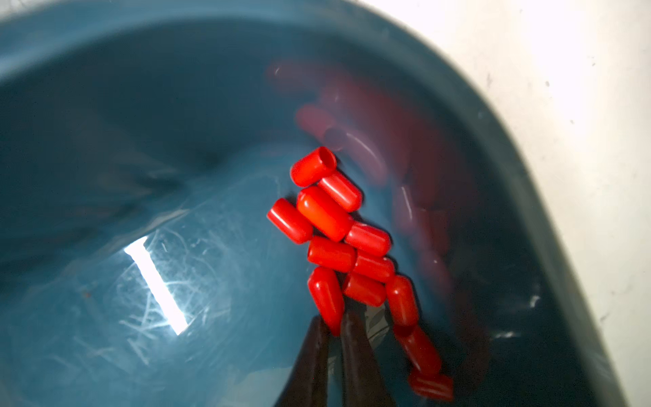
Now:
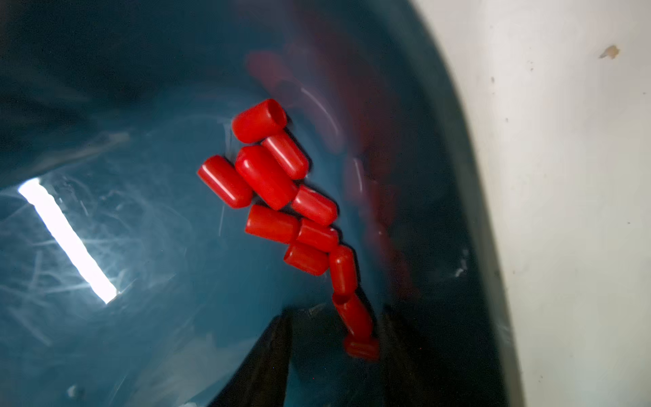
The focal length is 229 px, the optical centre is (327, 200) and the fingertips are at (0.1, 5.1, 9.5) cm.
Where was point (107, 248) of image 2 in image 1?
[196, 288]
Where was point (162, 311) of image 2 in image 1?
[238, 343]
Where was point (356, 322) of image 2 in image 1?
[422, 356]
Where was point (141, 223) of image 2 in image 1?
[220, 264]
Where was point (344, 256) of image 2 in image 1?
[401, 287]
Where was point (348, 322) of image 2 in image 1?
[413, 356]
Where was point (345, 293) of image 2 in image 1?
[407, 325]
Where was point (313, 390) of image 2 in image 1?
out of view
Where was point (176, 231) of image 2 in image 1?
[247, 270]
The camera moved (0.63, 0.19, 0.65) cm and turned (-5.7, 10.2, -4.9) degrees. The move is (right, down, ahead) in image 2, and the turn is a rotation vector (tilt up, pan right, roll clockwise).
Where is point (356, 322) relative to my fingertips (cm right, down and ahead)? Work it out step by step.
Same point in image 1: (422, 356)
Lens distortion: small
Without the rotation = (422, 356) rotated by (5.7, -10.2, 4.9) degrees = (362, 323)
Parallax in x = 362 − 356 = 6 px, too small to triangulate
Depth ≈ 10.7 cm
Right of the camera ≈ 1.4 cm
Down from the camera ≈ 5.3 cm
From the fingertips = (right, down, depth) − fingertips = (1.4, 5.3, 10.7) − (0.1, 5.1, 9.5) = (1.3, 0.2, 1.2) cm
Between the fingers? maybe
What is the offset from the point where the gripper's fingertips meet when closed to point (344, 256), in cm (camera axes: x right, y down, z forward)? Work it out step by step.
Same point in image 1: (401, 287)
Lens distortion: small
Without the rotation = (401, 287) rotated by (5.7, -10.2, 4.9) degrees = (350, 263)
Parallax in y = 263 − 256 = 7 px, too small to triangulate
Depth ≈ 10.1 cm
Right of the camera ≈ 0.8 cm
Down from the camera ≈ 2.3 cm
From the fingertips = (right, down, depth) − fingertips = (0.8, 2.3, 10.1) − (0.1, 5.1, 9.5) = (0.7, -2.8, 0.6) cm
Between the fingers? no
